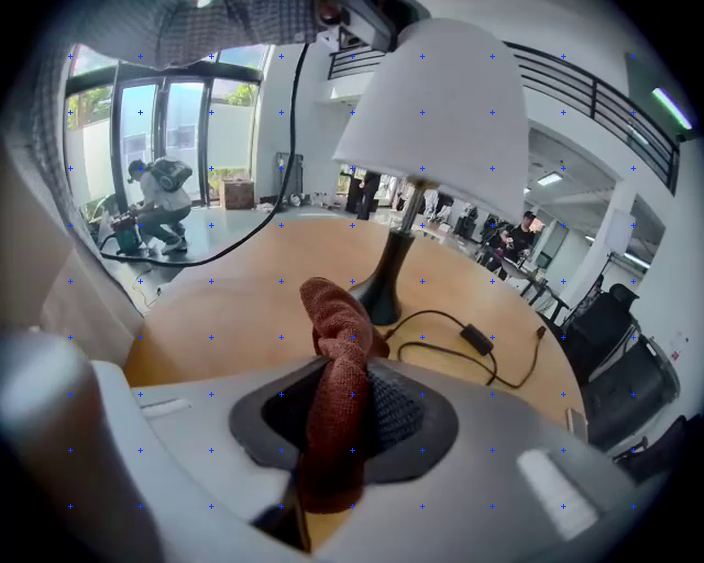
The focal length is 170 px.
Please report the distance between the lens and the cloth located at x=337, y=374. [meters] about 0.09m
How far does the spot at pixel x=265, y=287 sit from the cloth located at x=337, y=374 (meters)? about 0.21m
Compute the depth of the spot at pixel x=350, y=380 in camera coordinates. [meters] about 0.08m
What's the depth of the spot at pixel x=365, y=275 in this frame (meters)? about 0.34m
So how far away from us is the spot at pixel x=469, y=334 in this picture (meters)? about 0.23m
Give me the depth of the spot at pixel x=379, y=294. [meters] about 0.24m
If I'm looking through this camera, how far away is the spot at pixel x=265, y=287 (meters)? about 0.25m
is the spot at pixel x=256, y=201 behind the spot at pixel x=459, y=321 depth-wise yes
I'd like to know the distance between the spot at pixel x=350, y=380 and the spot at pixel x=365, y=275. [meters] about 0.27m
